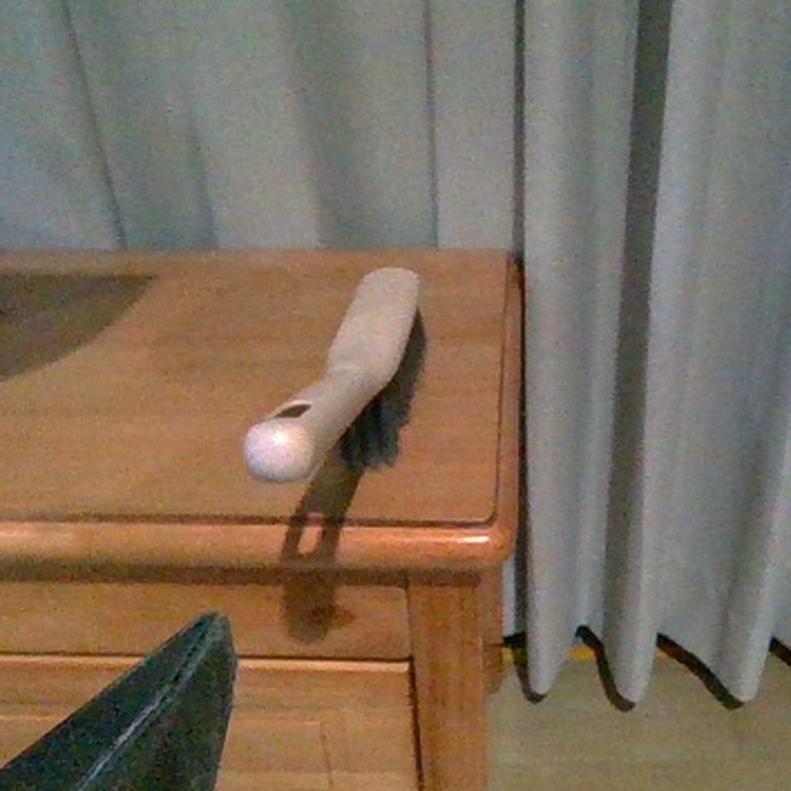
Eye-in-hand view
Q: For the next grasp on the wooden nightstand at pixel (32, 494), shift left or shift right?
A: left
Q: For the next grasp on the brush handle at pixel (284, 448), shift left or shift right?
A: left
Q: What distance along the pointing axis separates the jaws from the wooden nightstand at pixel (32, 494)? Use cm. Round it.
A: 31 centimetres
